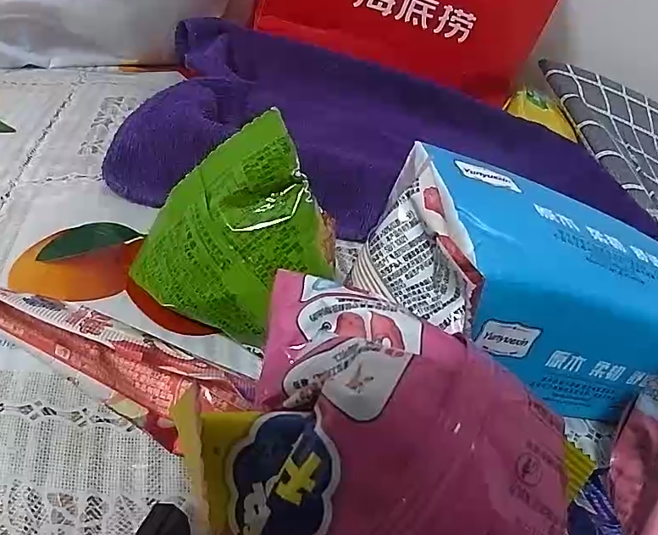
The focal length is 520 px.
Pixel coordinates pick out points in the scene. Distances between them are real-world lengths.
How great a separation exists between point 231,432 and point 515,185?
0.514ft

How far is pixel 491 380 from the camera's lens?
80 mm

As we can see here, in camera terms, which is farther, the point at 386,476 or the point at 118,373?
the point at 118,373

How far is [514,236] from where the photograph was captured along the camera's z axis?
162 mm

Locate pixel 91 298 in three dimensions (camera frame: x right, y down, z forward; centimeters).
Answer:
(-7.8, 0.8, 16.0)

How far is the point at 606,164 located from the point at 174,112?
0.375m

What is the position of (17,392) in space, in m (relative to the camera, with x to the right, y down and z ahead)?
(-0.088, 0.031, 0.124)

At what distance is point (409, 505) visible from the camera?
71 millimetres

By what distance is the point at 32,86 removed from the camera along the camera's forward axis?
0.280 meters

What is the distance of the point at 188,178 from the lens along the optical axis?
155 millimetres

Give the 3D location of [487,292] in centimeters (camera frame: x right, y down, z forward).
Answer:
(4.6, 0.6, 14.7)

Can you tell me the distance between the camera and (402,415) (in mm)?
76

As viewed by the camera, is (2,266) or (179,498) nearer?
(179,498)

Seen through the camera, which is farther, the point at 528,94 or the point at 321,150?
the point at 528,94

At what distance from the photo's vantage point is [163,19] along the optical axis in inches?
12.75

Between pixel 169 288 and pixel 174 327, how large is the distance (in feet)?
0.045

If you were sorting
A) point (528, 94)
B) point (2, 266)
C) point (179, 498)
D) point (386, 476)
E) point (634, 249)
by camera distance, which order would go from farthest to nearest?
point (528, 94)
point (634, 249)
point (2, 266)
point (179, 498)
point (386, 476)

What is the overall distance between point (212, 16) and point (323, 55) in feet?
0.292

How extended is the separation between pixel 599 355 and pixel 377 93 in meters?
0.282

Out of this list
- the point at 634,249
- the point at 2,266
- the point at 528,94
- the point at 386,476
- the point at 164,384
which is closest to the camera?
the point at 386,476

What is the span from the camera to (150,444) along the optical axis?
12.8 centimetres

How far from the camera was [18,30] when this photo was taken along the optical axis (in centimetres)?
28.6

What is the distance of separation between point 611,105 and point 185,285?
1.715ft
